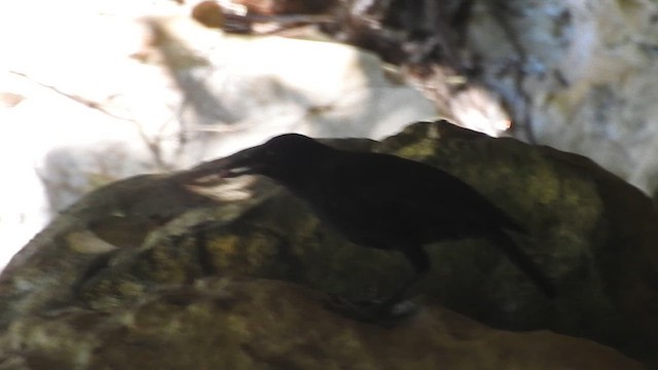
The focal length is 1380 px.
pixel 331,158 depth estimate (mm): 1002
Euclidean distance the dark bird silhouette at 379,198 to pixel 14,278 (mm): 317
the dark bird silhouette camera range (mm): 971
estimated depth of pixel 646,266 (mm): 1103
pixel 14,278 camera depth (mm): 1094
